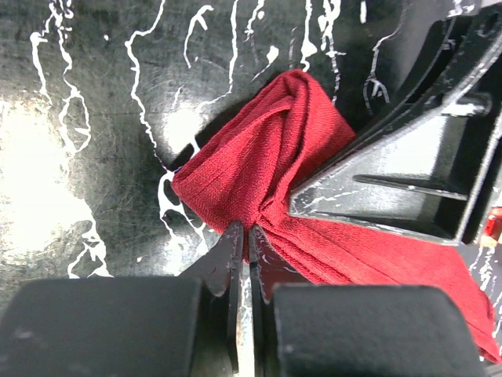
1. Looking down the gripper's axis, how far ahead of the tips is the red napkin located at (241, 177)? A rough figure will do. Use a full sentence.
The approach depth from the fingertips to the red napkin located at (241, 177) is about 2 cm.
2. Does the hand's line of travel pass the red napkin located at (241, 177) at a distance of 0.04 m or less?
Yes.
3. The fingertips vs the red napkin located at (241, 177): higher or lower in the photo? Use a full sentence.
In the photo, the fingertips appear lower than the red napkin located at (241, 177).
